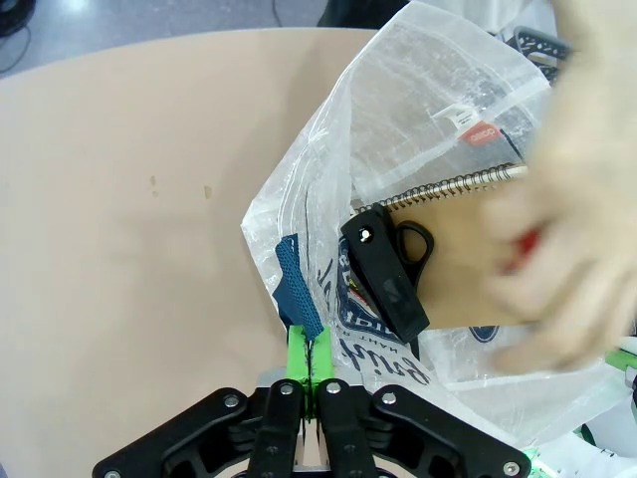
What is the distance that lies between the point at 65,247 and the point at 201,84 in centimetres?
22.9

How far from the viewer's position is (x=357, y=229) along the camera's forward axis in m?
0.28

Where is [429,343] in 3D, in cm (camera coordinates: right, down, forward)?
(11.9, 10.6, 36.5)

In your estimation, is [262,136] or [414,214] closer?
[414,214]

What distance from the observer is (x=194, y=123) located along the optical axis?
0.35m

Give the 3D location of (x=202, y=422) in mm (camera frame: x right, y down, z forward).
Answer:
(-32, 50, 89)

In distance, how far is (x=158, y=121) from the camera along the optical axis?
343 mm

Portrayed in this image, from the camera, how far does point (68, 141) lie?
12.56 inches

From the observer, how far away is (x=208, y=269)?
0.35 meters

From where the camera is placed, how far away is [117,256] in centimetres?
33.1

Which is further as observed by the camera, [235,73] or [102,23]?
[102,23]

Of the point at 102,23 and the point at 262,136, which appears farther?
the point at 102,23

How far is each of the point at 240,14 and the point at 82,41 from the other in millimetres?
687

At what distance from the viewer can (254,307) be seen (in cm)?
36.1

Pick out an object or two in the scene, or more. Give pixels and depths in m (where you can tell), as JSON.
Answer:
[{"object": "brown spiral notebook", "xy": [478, 250], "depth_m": 0.276}, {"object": "blue strap", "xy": [300, 289]}]

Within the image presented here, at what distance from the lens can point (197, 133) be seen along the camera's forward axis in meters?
0.35

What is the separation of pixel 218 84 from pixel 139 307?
250 millimetres

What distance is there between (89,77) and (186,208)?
0.20 meters
